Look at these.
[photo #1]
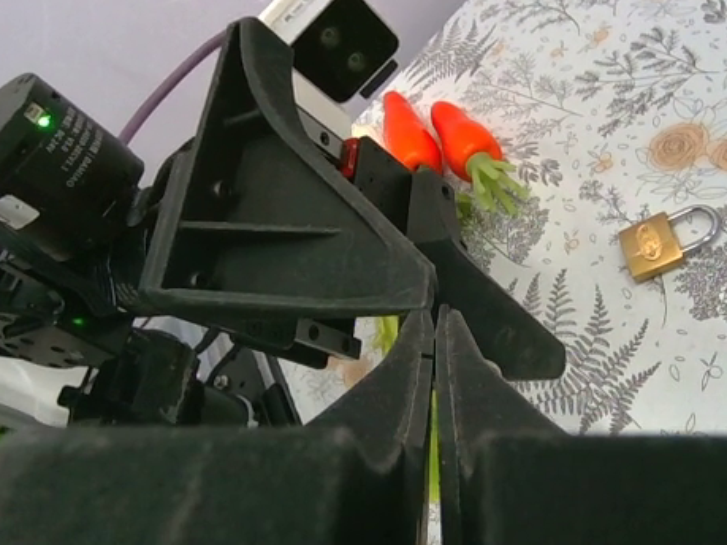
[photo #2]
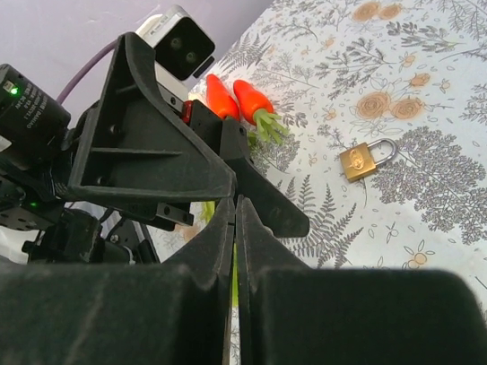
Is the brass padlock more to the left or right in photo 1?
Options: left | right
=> right
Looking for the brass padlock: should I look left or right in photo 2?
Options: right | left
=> right
